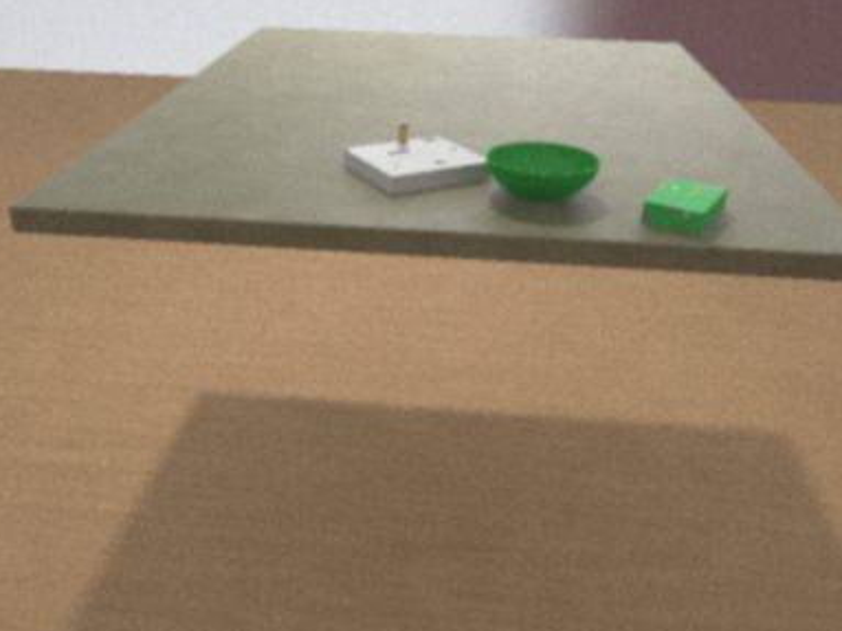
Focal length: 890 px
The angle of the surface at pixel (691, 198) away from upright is 89 deg.
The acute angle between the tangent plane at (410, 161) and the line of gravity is 90 deg.
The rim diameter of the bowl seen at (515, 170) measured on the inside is 0.126 m.
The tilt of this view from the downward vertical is 64 deg.
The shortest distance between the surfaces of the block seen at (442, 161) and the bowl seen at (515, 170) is 0.016 m.
